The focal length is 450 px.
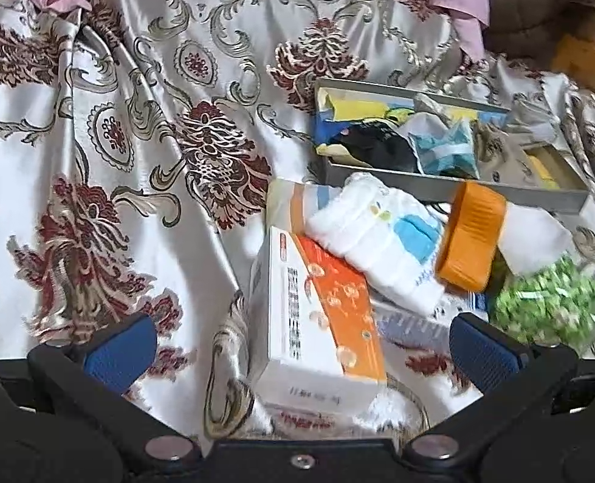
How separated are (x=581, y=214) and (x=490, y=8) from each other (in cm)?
51.5

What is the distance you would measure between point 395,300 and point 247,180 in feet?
0.633

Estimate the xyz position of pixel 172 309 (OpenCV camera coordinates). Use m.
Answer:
(-0.083, 0.046, 0.294)

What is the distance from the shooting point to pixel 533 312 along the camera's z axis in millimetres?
336

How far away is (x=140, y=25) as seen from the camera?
0.536m

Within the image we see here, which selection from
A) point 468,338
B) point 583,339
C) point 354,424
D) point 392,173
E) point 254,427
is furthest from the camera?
point 392,173

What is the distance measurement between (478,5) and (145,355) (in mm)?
896

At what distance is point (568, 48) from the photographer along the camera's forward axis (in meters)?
0.732

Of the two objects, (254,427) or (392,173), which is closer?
(254,427)

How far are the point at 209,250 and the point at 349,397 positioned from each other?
5.76 inches

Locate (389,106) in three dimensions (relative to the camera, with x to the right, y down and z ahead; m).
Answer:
(0.138, -0.201, 0.652)

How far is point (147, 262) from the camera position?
1.042 ft

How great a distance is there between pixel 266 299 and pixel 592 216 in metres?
0.447

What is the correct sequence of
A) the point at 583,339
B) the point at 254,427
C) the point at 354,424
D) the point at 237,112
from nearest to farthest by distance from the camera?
the point at 254,427 < the point at 354,424 < the point at 583,339 < the point at 237,112

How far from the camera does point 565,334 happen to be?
32.9cm

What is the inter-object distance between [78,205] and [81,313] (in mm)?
90

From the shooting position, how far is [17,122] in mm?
304

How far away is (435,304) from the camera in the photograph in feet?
1.090

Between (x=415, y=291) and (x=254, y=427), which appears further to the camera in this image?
(x=415, y=291)

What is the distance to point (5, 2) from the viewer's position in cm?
46.9

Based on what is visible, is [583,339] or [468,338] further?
[583,339]

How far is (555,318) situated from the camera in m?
0.335

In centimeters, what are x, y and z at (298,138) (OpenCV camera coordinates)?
(0.1, -12.5, 54.6)
